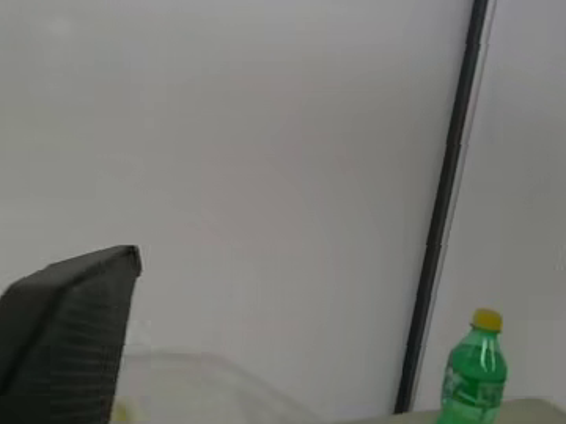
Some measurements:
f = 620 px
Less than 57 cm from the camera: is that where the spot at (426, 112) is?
nope
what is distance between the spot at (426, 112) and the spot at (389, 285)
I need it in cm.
about 25.6 cm
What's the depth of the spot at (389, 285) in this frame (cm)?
about 90.5 cm
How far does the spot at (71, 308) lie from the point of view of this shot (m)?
about 0.077 m
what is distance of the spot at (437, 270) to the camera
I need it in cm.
about 95.7 cm
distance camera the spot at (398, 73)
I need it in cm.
about 85.5 cm
